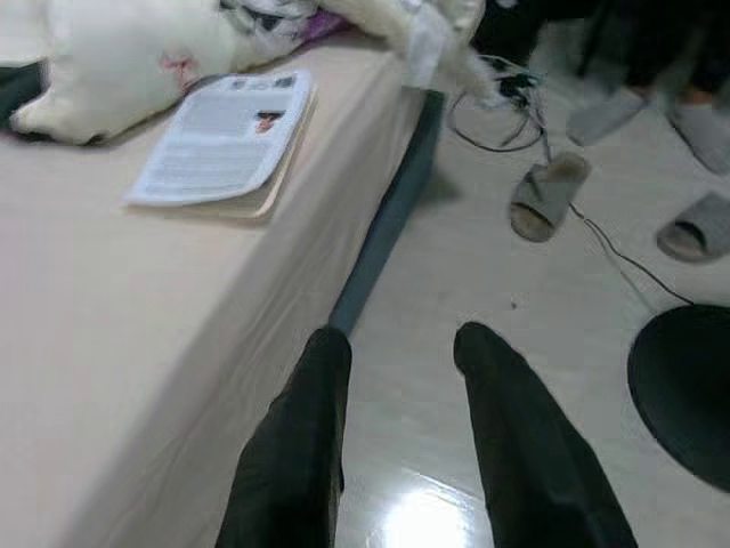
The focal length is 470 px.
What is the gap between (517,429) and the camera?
0.230ft

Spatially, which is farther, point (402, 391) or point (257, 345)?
point (402, 391)

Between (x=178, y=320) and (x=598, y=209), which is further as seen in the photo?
(x=598, y=209)

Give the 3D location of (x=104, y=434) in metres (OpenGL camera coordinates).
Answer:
(-0.206, -0.123, -0.358)

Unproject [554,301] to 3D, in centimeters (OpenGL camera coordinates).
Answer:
(35.5, -5.3, -90.2)

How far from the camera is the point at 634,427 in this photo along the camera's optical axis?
0.777 meters

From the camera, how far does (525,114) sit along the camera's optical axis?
47.19 inches

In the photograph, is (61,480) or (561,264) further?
(561,264)

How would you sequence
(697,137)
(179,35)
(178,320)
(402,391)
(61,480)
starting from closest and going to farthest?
(61,480)
(178,320)
(179,35)
(402,391)
(697,137)

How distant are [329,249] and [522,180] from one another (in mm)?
637

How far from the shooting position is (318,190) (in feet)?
1.661

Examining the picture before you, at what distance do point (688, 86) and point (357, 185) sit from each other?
3.307 feet

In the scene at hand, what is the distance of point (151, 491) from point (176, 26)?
45.0 centimetres

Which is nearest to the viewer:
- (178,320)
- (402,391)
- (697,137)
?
(178,320)

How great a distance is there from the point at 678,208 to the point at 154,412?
1.098 meters

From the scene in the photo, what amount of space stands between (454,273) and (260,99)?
54.2cm

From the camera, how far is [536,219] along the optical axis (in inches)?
38.84

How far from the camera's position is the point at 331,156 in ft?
1.721

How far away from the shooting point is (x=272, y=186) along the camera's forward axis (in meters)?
0.470

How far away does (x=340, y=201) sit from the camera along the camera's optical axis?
546mm

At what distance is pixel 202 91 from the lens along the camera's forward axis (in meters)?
0.529

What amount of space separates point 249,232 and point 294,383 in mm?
398

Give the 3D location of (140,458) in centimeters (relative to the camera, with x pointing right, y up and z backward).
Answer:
(-18.3, -14.6, -36.7)
